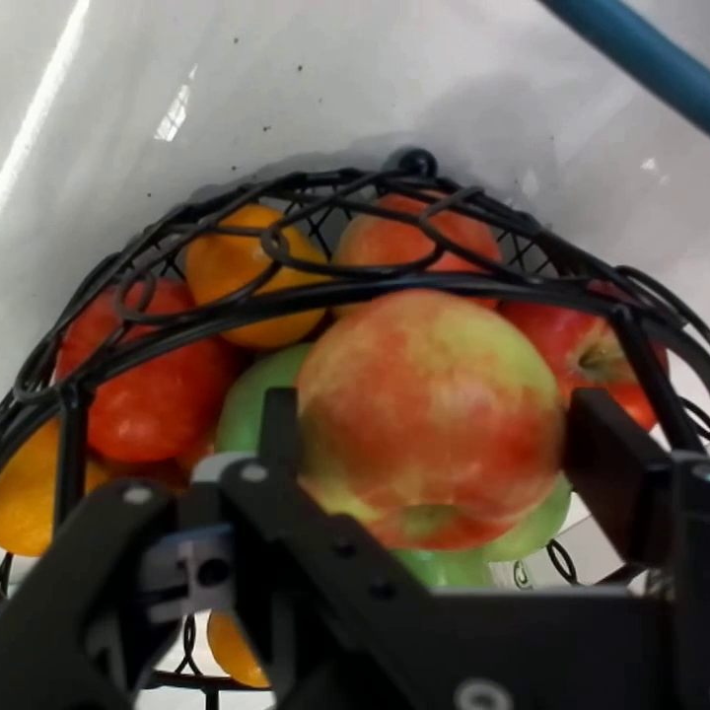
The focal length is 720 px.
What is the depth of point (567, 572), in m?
0.487
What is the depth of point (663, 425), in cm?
18.6
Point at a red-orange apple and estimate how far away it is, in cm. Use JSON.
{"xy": [431, 412], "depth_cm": 15.2}
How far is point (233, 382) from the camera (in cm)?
26.7
